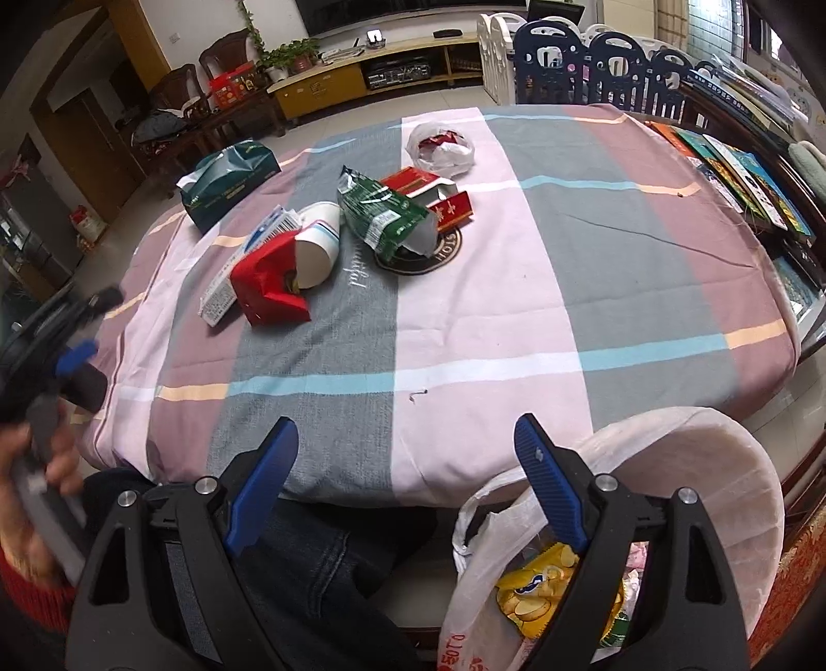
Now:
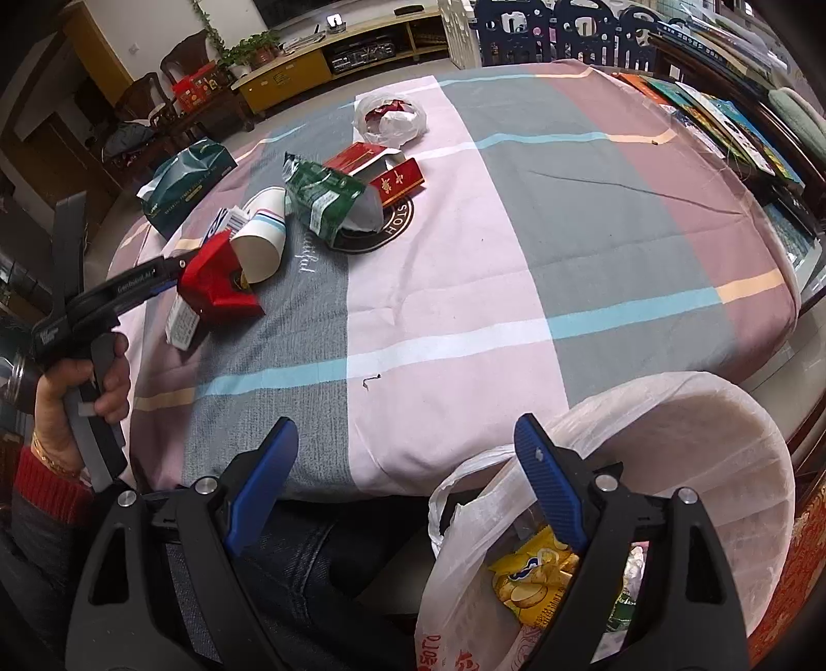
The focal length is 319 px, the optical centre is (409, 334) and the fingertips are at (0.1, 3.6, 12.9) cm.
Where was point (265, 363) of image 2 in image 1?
[310, 368]
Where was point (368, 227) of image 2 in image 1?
[420, 251]
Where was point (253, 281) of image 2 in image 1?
[303, 287]
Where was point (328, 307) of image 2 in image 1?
[378, 322]
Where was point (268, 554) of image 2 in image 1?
[296, 553]
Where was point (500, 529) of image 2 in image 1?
[530, 536]
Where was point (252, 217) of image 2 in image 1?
[309, 224]
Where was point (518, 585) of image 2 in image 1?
[523, 598]
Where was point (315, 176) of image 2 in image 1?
[376, 193]
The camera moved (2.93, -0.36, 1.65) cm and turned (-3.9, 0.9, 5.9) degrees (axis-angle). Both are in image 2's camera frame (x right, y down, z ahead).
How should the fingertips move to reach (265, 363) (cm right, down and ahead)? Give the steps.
Match in image 1: (310, 368)
Lens distortion: too large to triangulate
Estimated depth ≈ 21.9 cm
Right of the camera ≈ -10.7 cm
Down from the camera ≈ 2.1 cm
From the fingertips = (right, down, depth) − fingertips = (-10.7, 2.1, 21.9) − (0.1, 3.6, 12.9) = (-10.8, -1.5, 9.0) cm
Between the fingers? no
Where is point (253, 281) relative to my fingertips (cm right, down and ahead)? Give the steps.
Match in image 1: (303, 287)
Lens distortion: too large to triangulate
Estimated depth ≈ 24.8 cm
Right of the camera ≈ -13.4 cm
Down from the camera ≈ -4.6 cm
From the fingertips = (right, down, depth) − fingertips = (-13.4, -4.6, 24.8) − (0.1, 3.6, 12.9) = (-13.5, -8.2, 11.9) cm
Between the fingers? no
